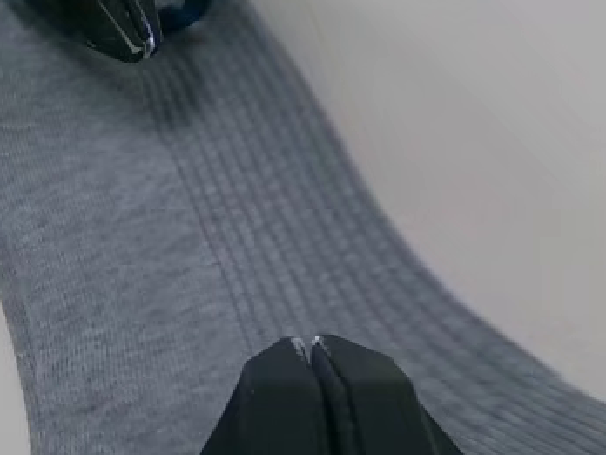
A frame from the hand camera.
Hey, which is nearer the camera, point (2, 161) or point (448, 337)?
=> point (448, 337)
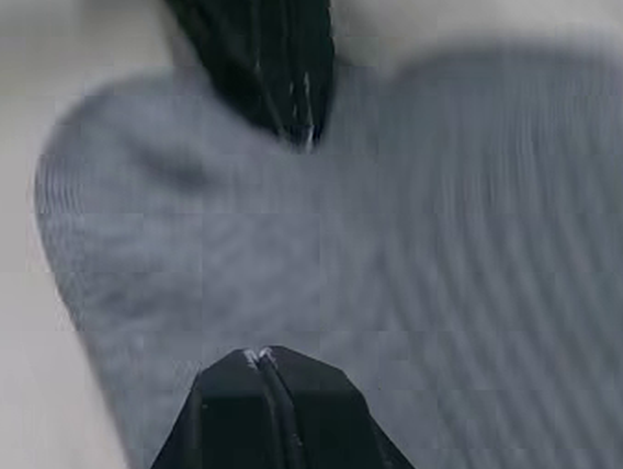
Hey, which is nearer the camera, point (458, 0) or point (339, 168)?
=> point (339, 168)
